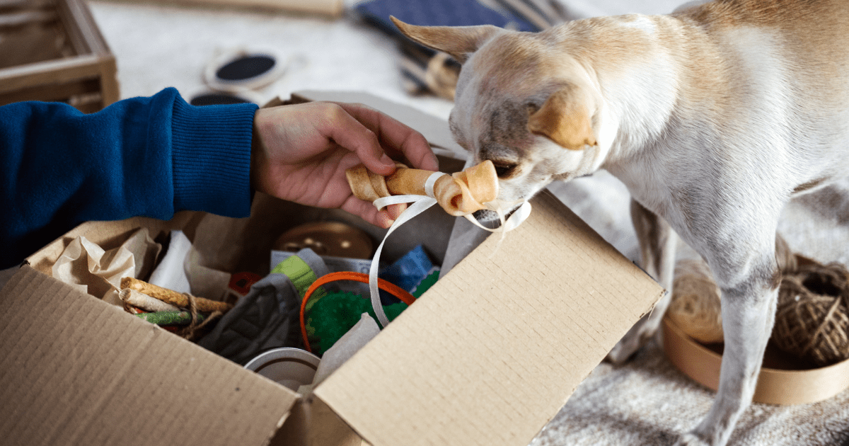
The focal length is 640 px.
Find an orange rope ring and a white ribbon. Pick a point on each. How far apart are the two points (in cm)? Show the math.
Orange rope ring: pixel (349, 277), depth ≈ 52.7 cm
White ribbon: pixel (419, 209), depth ≈ 48.2 cm
Offset across the image ≈ 8.0 cm
Depth offset = 52.7 − 48.2 = 4.5 cm
Straight-line distance = √(offset across the image² + depth offset²) = √(8.0² + 4.5²) = 9.2 cm
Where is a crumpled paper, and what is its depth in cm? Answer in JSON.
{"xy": [106, 264], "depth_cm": 49.3}
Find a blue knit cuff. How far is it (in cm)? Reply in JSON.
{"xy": [212, 157], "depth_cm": 53.0}
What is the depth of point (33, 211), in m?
0.499
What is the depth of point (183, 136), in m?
0.527
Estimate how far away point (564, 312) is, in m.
0.428
